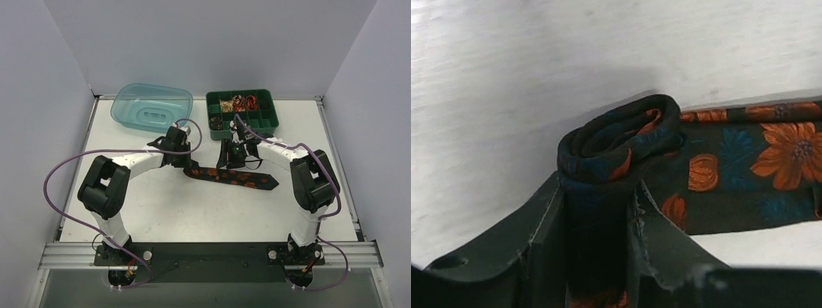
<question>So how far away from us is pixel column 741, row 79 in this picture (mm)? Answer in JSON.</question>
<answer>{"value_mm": 183}</answer>
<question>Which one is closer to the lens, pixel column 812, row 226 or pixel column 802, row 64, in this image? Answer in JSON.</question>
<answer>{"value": "pixel column 802, row 64"}</answer>
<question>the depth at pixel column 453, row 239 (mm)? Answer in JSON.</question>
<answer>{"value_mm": 170}</answer>
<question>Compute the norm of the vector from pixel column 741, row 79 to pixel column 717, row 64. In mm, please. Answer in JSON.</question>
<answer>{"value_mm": 14}</answer>
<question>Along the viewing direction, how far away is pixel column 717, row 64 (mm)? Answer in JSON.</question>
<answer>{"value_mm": 177}</answer>
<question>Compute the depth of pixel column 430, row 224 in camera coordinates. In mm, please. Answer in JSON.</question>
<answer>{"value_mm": 165}</answer>
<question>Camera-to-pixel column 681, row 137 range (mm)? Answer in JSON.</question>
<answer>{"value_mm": 167}</answer>
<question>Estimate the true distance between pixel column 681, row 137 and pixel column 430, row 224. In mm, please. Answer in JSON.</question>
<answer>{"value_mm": 104}</answer>
